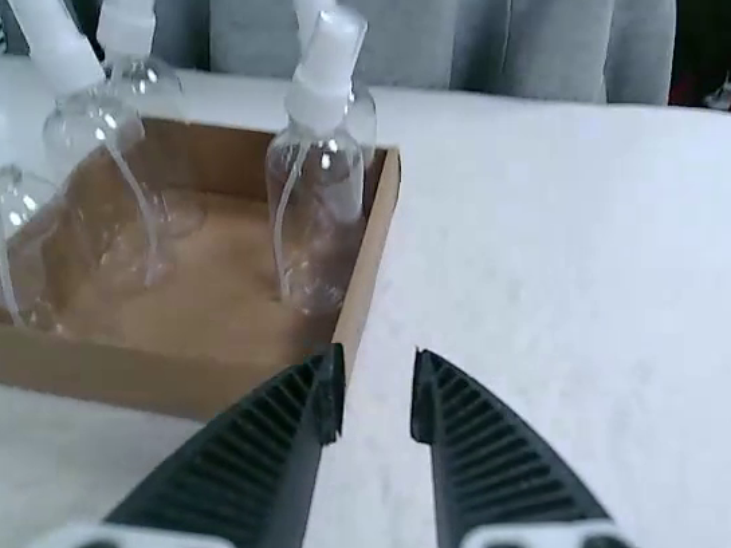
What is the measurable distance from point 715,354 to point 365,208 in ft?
0.618

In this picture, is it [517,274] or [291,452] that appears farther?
[517,274]

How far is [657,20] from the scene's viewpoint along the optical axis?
16.00 inches

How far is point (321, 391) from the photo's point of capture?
0.400 feet

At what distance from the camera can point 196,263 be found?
32.2 centimetres

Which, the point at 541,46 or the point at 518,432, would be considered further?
the point at 541,46

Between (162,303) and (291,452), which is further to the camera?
(162,303)

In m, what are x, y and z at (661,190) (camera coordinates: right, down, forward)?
(0.190, -0.053, 0.382)

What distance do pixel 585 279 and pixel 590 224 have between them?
0.047m

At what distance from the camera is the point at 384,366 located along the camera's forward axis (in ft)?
0.931

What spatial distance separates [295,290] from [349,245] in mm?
38

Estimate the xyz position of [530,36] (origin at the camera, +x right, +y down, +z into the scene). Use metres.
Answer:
(0.114, -0.164, 0.413)

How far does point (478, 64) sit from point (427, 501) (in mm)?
328

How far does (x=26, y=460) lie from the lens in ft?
0.824

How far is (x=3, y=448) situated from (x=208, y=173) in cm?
17.0

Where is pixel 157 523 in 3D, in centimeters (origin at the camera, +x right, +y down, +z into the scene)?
(-2.7, 3.3, 8.1)

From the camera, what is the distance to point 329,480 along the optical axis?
0.247 metres

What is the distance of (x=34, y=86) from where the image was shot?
1.455ft

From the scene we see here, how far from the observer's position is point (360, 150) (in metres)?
0.262

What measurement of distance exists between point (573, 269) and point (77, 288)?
0.257 metres

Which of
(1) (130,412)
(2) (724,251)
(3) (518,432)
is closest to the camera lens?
(3) (518,432)

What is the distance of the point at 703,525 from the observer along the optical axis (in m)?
0.235

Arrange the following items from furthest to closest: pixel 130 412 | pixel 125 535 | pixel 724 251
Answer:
pixel 724 251 > pixel 130 412 > pixel 125 535
